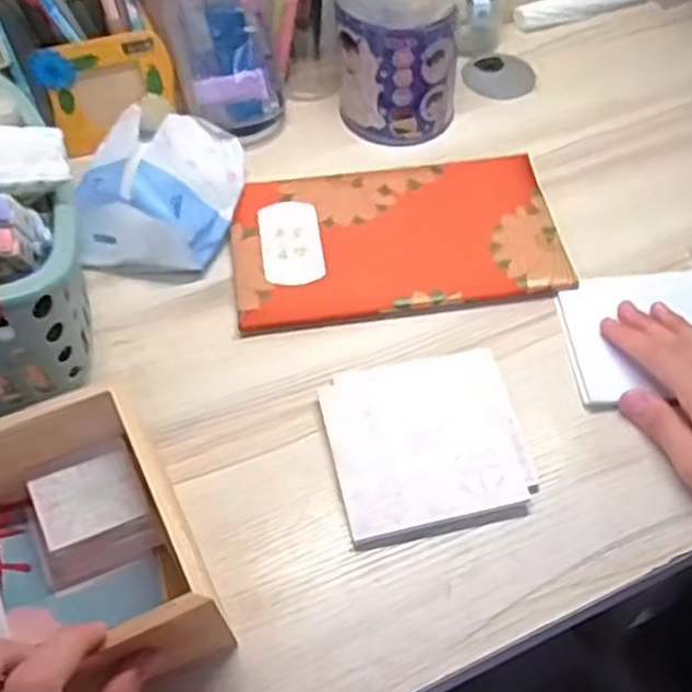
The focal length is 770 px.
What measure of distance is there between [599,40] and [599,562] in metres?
0.495

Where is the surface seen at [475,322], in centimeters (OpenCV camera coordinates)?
(8.5, -1.4, 49.7)

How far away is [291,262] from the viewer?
1.715 feet

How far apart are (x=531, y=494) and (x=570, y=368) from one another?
0.312 ft

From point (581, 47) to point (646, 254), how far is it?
250 mm

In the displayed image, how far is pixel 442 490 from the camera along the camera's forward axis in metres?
0.412

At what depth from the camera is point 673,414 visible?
1.381 ft

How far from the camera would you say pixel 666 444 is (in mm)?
420

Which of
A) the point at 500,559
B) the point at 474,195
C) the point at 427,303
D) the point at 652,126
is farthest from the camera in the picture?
the point at 652,126

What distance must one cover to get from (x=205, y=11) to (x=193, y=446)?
11.85 inches

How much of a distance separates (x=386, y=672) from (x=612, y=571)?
130 mm

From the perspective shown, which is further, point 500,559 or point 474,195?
point 474,195

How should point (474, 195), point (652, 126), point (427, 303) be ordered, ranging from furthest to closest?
point (652, 126), point (474, 195), point (427, 303)

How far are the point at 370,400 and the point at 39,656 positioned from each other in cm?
22.3

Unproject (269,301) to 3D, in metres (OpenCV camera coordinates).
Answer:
(-0.046, -0.025, 0.503)

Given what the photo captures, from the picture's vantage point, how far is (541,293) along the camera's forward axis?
0.504m

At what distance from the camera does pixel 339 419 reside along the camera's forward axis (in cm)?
44.7

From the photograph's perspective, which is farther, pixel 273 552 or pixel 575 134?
pixel 575 134

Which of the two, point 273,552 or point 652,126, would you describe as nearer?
point 273,552

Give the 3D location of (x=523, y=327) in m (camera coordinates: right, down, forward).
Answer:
(0.115, -0.011, 0.494)

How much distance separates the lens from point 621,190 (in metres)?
0.563

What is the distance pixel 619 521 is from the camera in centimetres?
40.6

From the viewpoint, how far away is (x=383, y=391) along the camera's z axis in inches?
17.86
